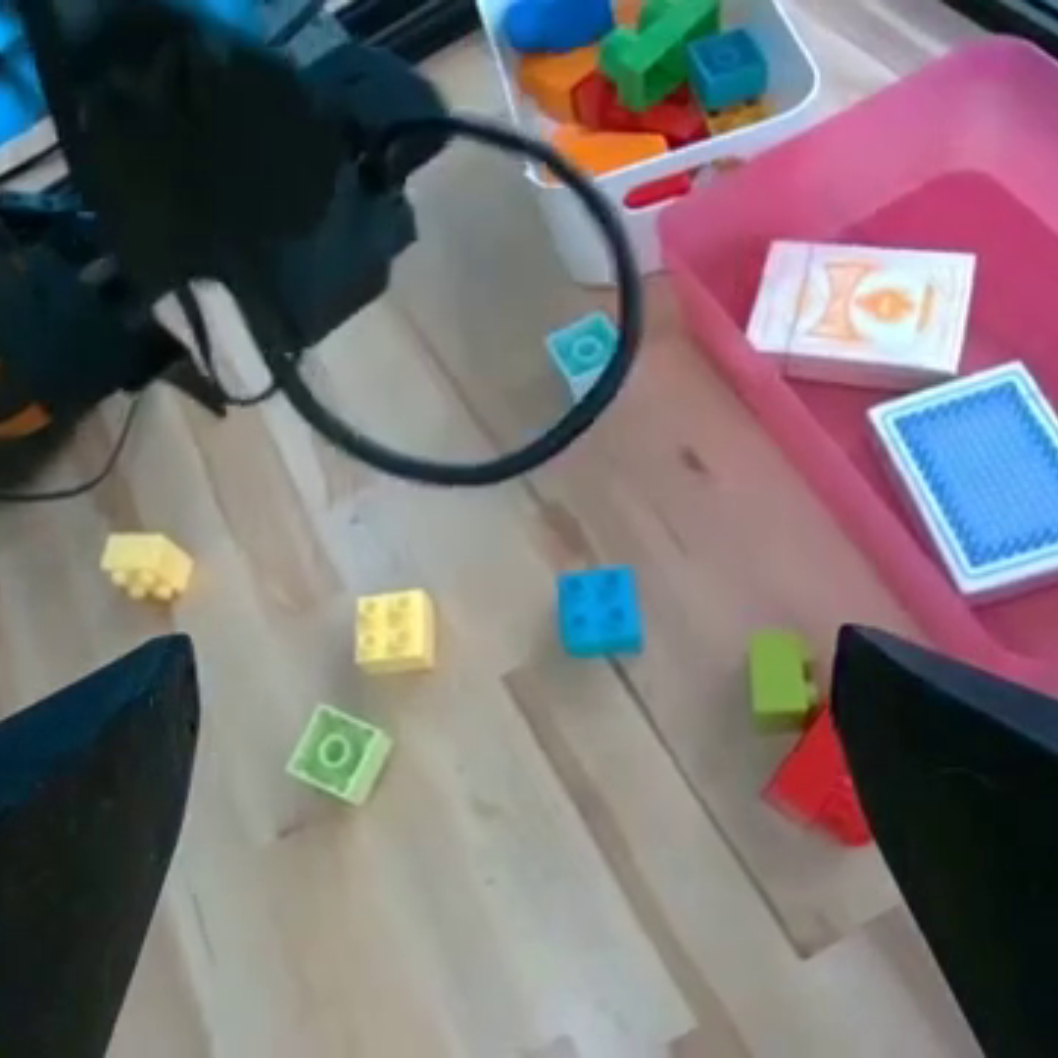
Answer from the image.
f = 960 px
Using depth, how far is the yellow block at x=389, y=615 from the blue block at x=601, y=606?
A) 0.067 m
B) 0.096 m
B)
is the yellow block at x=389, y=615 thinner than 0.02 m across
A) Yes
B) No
B)
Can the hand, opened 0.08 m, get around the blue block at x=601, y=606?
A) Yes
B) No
A)
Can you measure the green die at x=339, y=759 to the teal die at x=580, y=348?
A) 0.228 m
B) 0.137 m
A)
